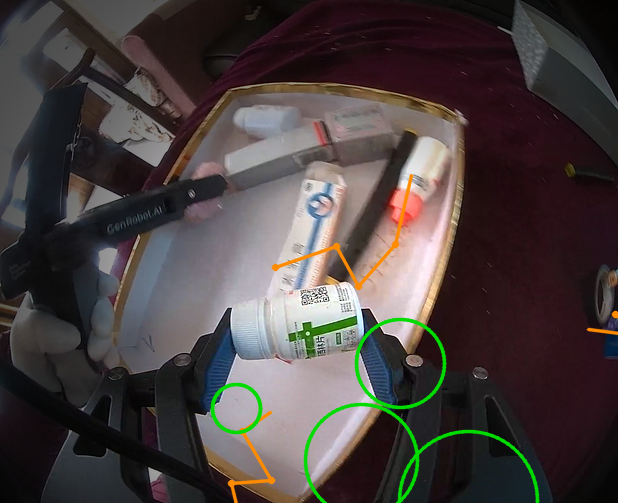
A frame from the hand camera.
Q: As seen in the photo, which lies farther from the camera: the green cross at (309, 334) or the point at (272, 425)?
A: the point at (272, 425)
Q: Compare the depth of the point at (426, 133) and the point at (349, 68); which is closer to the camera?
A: the point at (426, 133)
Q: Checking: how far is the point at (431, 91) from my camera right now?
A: around 176 mm
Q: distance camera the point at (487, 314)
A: around 125 mm
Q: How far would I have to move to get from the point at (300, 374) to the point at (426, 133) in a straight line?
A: around 209 mm
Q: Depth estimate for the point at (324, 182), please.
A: around 166 mm
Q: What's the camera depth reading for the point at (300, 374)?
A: around 155 mm
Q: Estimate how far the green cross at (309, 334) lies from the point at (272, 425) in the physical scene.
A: around 115 mm
